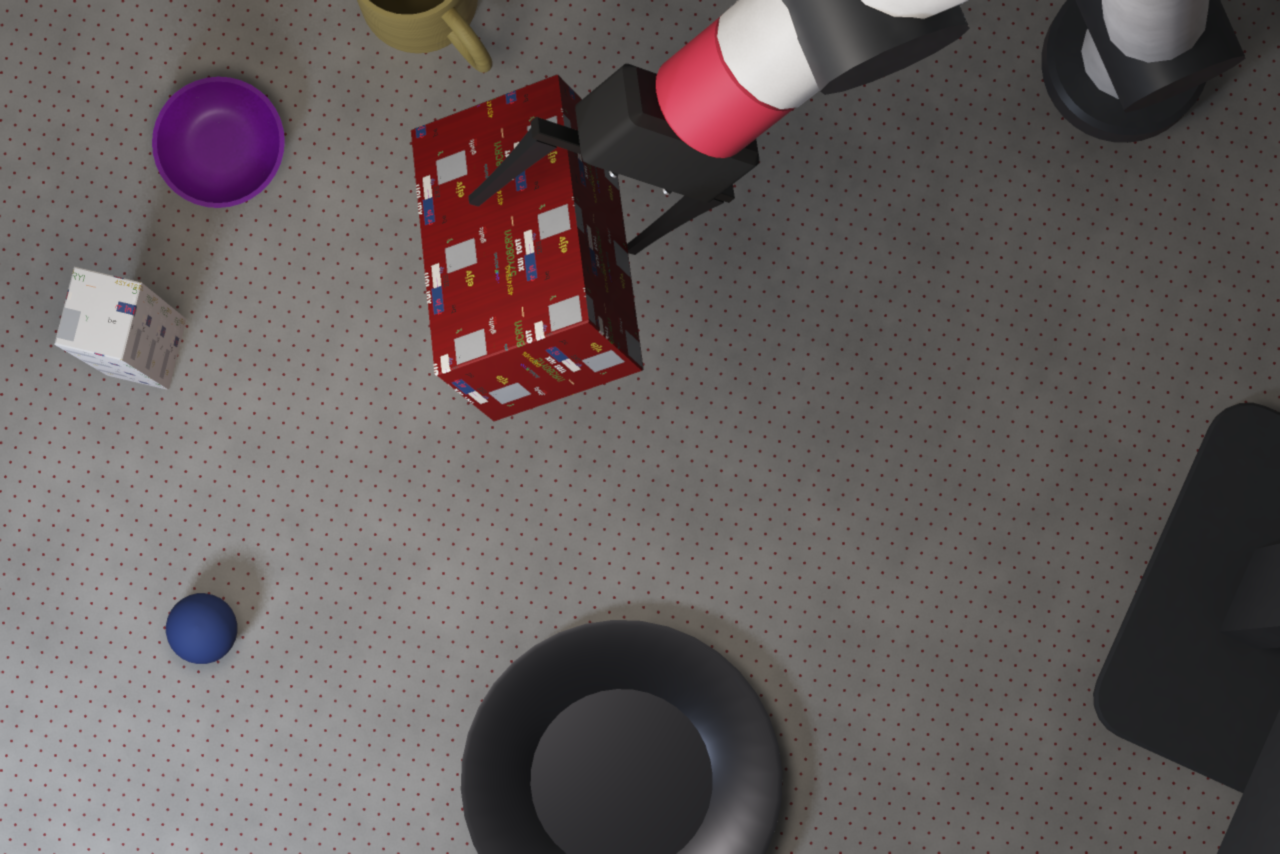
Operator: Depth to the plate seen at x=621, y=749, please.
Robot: Roughly 1.96 m
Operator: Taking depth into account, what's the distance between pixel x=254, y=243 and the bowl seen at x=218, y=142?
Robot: Roughly 0.07 m
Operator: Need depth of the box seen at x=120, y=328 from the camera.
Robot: Roughly 1.80 m
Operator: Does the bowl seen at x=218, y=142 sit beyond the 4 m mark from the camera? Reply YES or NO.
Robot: NO
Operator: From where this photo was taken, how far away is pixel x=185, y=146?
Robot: Roughly 1.99 m
